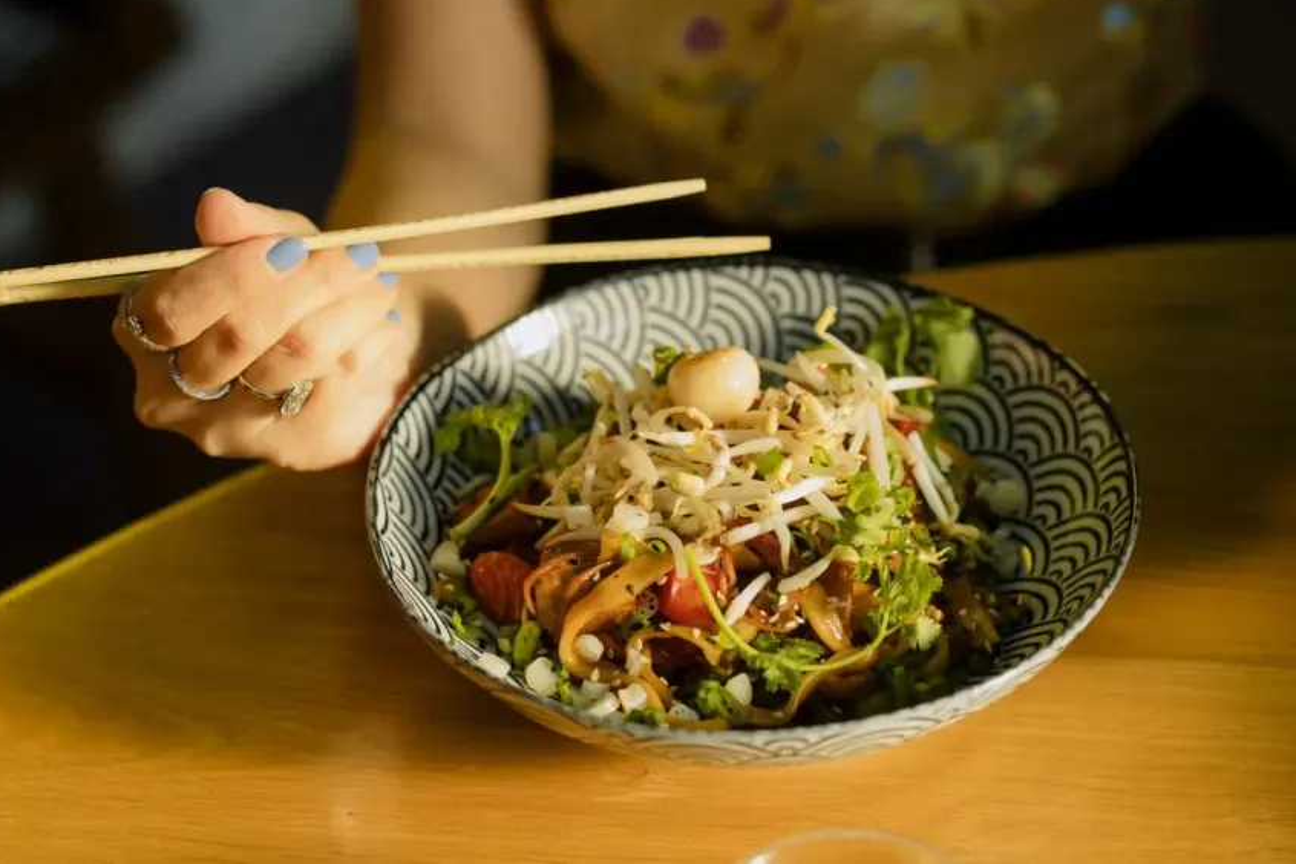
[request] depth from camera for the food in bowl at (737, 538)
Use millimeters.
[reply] ~597 mm.
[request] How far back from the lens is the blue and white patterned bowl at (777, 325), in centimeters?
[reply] ~70.4 cm.
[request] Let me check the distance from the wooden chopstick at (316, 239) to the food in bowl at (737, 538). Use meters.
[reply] ~0.133 m.
